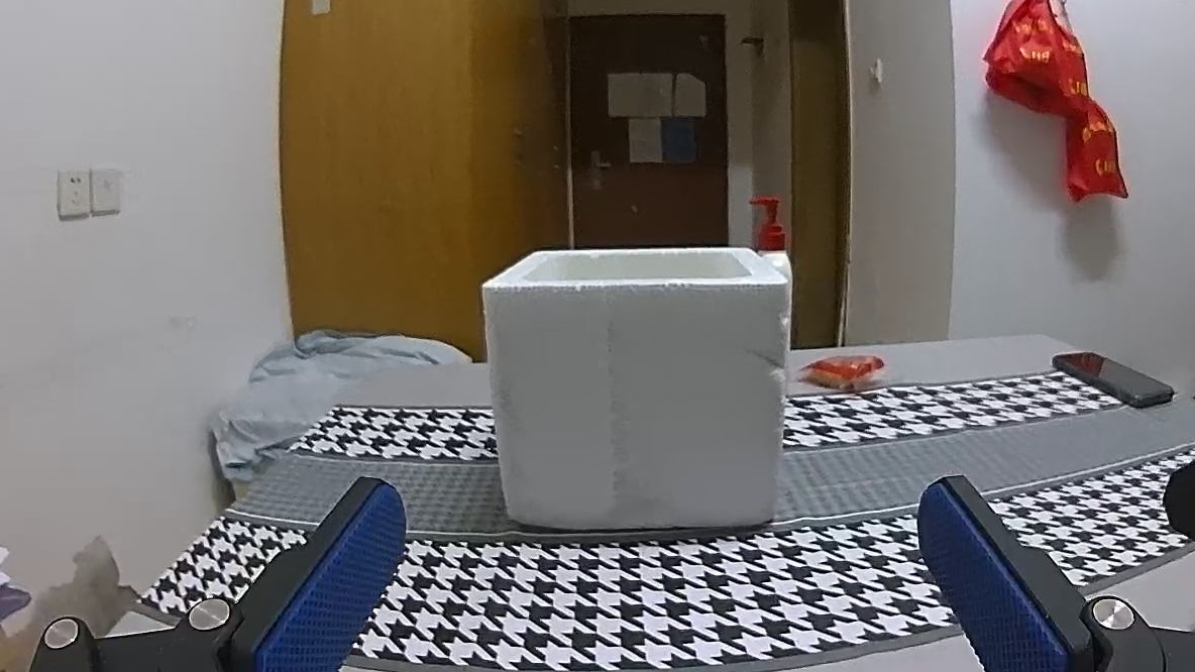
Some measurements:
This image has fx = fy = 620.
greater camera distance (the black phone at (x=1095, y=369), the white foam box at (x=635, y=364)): black phone
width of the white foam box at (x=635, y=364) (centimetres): 17.4
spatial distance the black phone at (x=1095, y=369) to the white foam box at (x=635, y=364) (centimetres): 58.2
